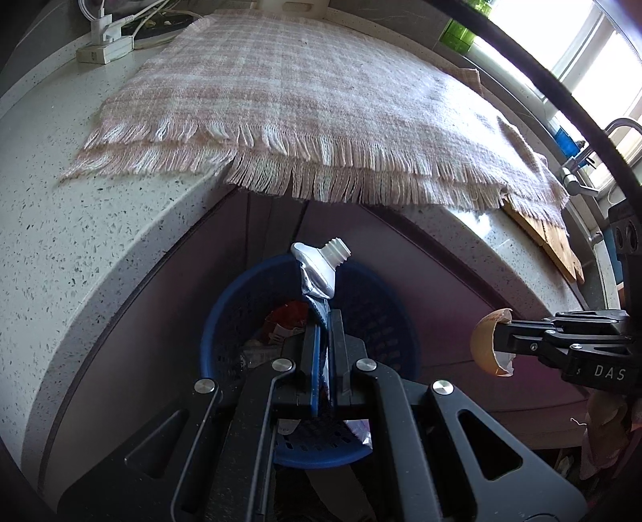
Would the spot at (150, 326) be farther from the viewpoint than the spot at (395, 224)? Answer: Nope
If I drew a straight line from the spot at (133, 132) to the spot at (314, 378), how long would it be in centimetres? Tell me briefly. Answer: roughly 18.2 cm
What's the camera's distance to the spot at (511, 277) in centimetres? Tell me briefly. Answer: Maybe 17.8 cm.
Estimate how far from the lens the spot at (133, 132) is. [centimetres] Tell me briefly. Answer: Somewhere near 11.6 cm.
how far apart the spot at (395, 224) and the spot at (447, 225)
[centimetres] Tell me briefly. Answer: Straight line: 6.9 cm.
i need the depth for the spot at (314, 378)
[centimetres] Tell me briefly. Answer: Roughly 7.5 cm.
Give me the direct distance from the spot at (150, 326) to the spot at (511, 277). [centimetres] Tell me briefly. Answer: Roughly 34.0 cm.
